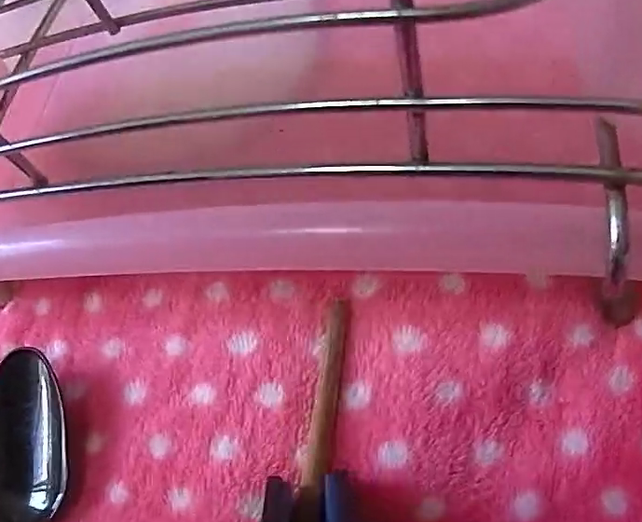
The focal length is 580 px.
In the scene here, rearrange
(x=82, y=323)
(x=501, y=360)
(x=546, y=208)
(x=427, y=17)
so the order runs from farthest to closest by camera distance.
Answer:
(x=82, y=323) → (x=501, y=360) → (x=546, y=208) → (x=427, y=17)

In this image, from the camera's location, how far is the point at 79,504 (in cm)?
13.3

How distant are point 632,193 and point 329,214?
62 mm

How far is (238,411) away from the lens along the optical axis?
0.137 metres

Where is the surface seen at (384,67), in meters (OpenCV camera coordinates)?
(0.020, -0.062, 0.177)

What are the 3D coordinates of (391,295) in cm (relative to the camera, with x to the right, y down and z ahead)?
(1.8, 0.8, 14.4)

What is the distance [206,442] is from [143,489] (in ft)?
0.069

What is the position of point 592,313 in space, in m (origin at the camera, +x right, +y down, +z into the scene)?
(0.067, 0.011, 0.131)

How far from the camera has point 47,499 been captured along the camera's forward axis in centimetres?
13.0

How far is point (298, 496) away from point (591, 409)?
2.76 inches

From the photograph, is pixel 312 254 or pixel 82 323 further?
pixel 82 323

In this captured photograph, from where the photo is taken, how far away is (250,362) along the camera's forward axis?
0.471 feet

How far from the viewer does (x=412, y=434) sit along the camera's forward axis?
0.411 feet

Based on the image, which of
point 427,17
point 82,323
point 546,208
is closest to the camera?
point 427,17

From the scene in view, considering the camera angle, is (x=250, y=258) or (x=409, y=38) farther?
(x=250, y=258)

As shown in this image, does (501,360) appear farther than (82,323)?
No

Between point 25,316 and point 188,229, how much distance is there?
0.083 metres

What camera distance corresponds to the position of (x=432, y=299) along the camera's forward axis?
0.141 m

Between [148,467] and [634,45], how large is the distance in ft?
0.467

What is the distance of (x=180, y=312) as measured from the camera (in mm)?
156

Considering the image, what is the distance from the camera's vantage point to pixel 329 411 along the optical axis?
0.430ft

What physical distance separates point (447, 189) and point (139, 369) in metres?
0.094

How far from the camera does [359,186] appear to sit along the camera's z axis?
0.117 m
